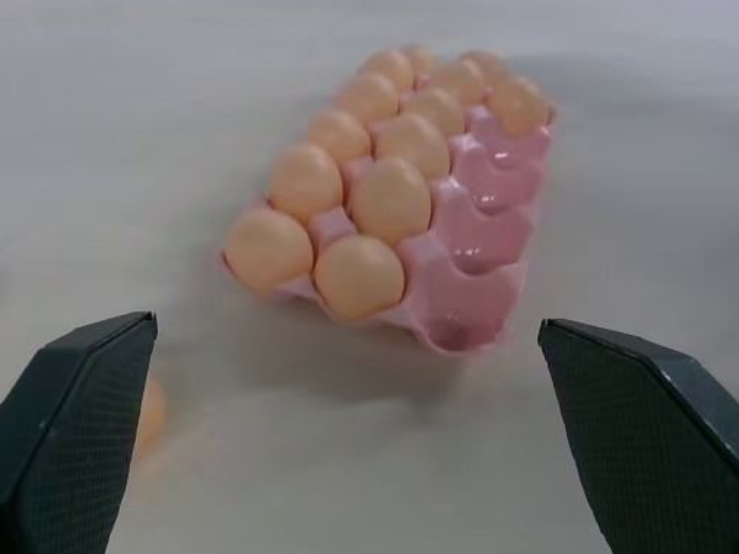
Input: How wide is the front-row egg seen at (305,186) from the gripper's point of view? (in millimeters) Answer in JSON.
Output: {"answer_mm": 36}
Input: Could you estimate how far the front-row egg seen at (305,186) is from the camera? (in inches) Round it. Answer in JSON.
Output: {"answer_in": 11}
